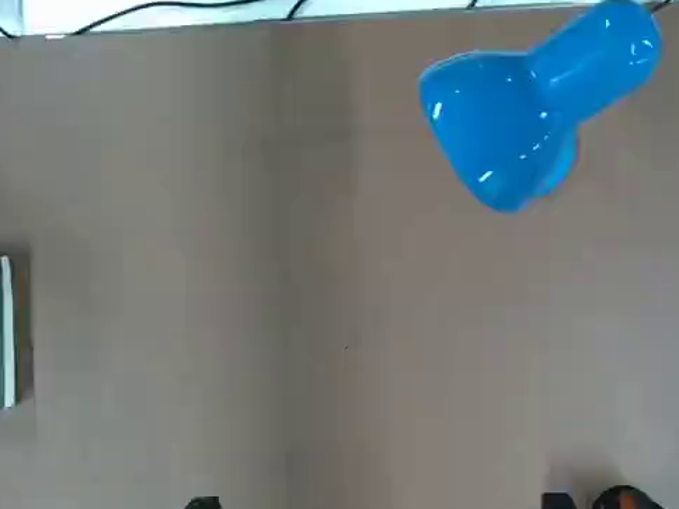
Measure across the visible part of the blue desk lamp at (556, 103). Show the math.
Real size ≈ 12.8 cm
Opposite edges: (444, 150), (656, 62)
Size in the image = √((656 - 444)² + (150 - 62)²) = 230 px
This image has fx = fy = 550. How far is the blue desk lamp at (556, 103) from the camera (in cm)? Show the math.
Distance = focal length · real size / size in the image = 550 · 12.8 / 230 = 30.6 cm
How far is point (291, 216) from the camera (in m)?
0.625
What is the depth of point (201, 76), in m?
0.622
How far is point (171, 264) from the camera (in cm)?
62.0
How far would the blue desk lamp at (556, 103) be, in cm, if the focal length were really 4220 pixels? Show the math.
Distance = focal length · real size / size in the image = 4220 · 12.8 / 230 = 234.9 cm
